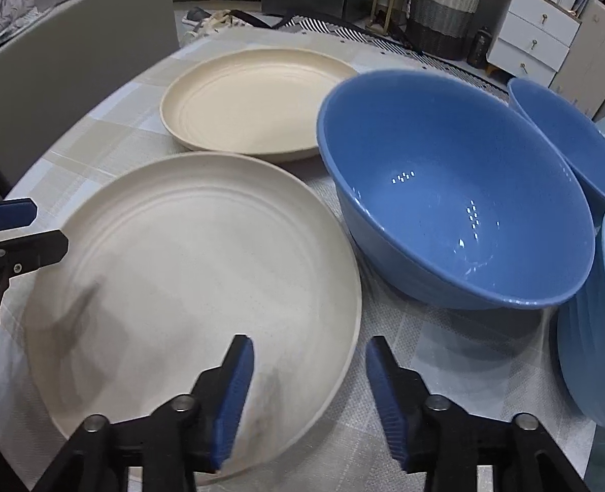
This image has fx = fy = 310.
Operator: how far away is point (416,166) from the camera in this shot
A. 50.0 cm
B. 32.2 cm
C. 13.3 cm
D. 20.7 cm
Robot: D
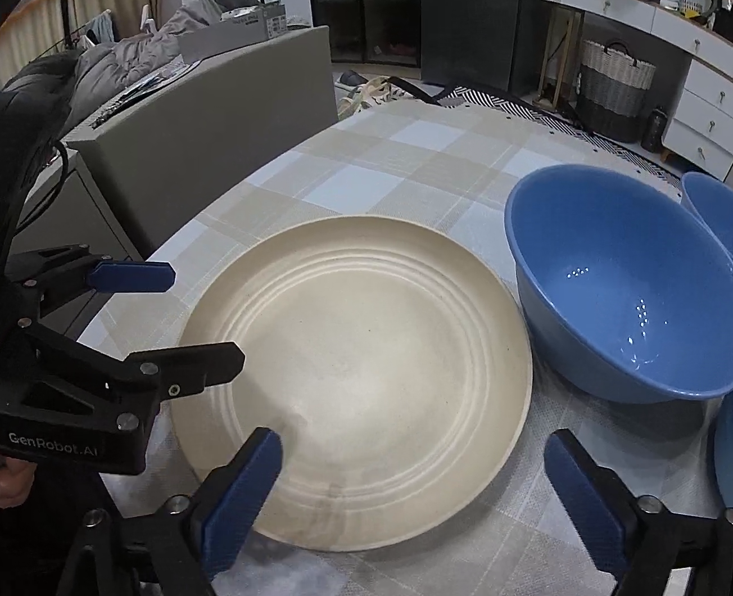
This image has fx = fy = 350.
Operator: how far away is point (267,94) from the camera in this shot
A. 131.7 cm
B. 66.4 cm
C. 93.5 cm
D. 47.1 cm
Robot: D
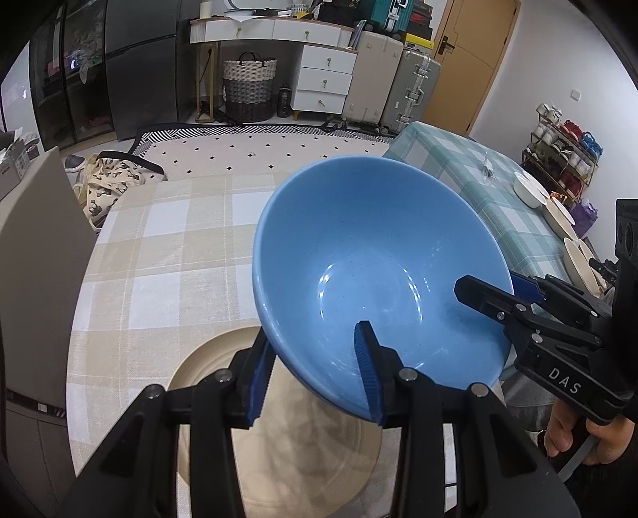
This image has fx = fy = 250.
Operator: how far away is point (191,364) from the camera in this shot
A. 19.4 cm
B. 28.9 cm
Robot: A
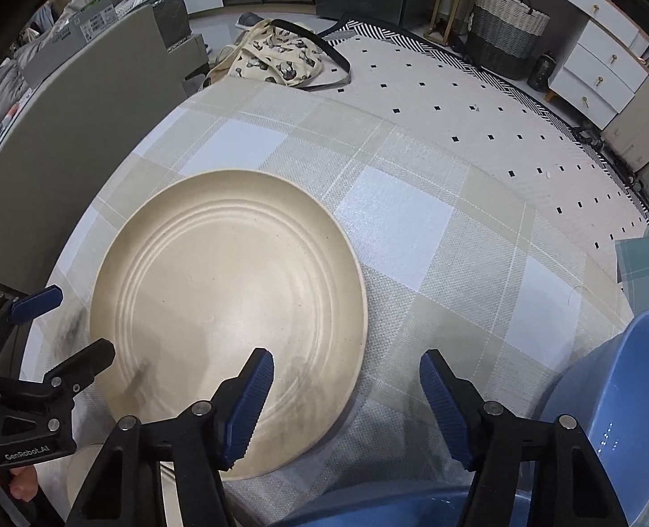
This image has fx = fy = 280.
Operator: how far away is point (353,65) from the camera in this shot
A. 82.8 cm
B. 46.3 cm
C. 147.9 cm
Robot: A
